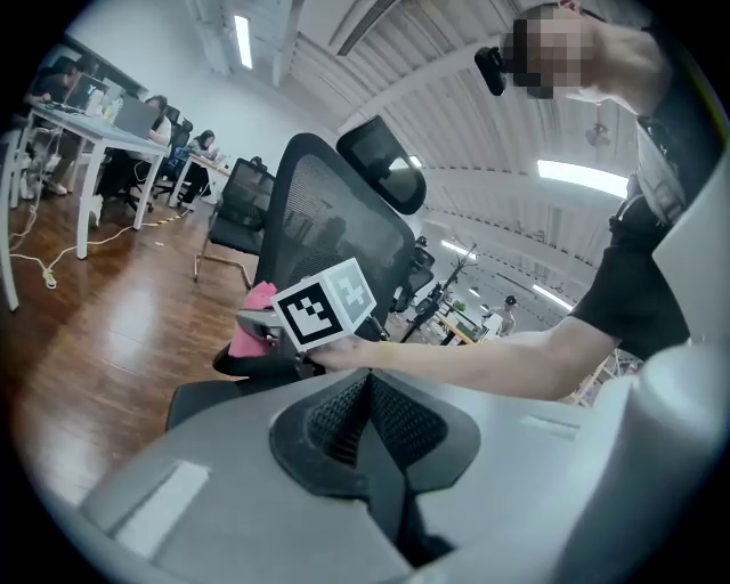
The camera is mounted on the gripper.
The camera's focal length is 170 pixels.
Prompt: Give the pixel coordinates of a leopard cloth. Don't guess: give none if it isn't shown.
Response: none

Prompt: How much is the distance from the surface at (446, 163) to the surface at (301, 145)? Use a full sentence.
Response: The real-world distance between the surface at (446, 163) and the surface at (301, 145) is approximately 330.1 cm.

